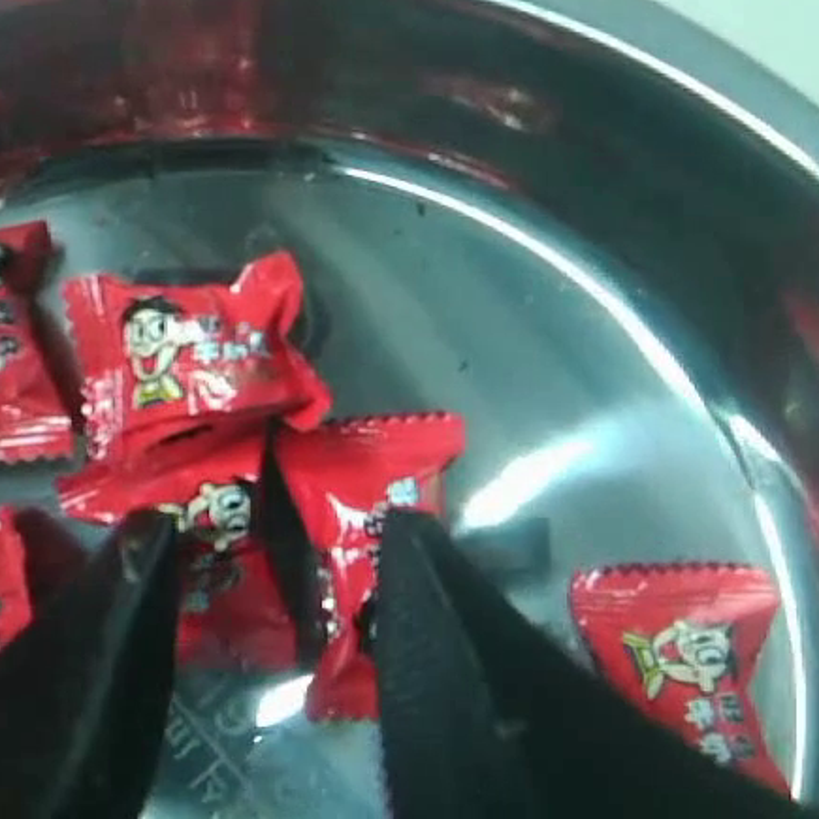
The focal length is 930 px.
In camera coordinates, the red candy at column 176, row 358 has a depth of 5 in.
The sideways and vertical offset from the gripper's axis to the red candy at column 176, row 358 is 1 in left and 1 in up.
